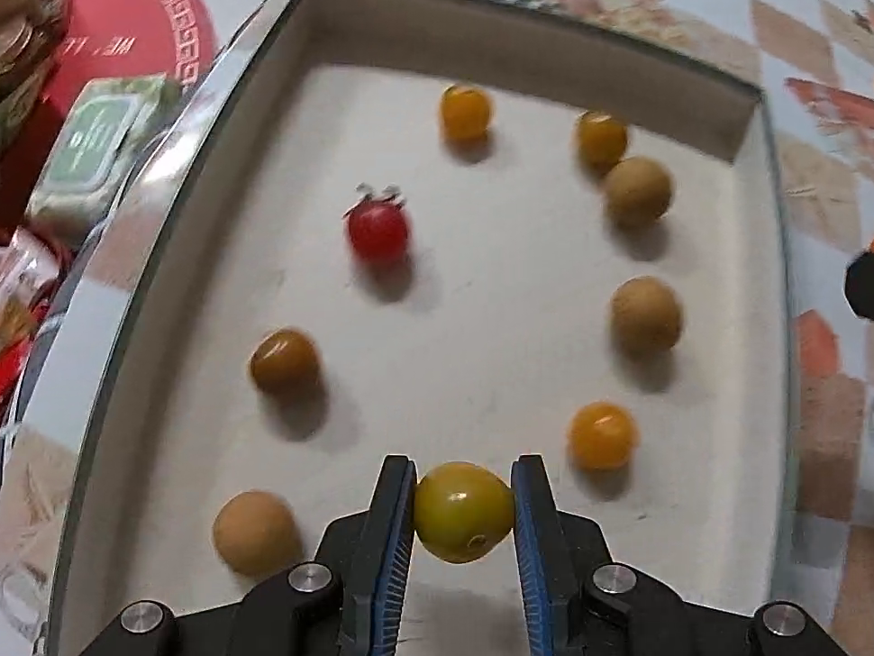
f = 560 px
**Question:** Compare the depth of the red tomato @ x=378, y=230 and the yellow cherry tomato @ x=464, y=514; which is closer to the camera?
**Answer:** the yellow cherry tomato

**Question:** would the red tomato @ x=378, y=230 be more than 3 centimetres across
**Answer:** no

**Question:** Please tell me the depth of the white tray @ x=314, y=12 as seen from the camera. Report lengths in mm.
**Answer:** 209 millimetres

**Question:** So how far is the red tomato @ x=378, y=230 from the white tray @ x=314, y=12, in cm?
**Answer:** 11.9 centimetres

